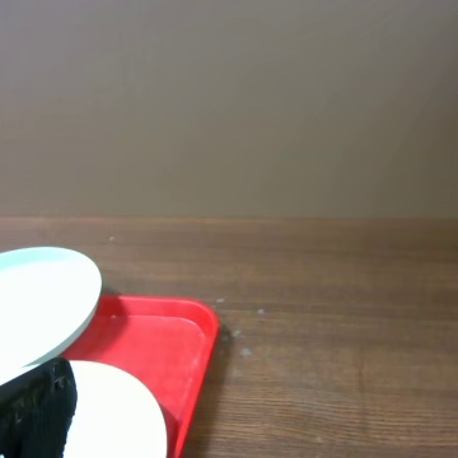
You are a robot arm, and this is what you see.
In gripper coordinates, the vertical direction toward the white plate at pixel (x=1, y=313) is down.
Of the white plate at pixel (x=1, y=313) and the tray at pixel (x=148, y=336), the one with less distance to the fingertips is the tray.
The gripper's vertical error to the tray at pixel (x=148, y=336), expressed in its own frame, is 184 mm down.
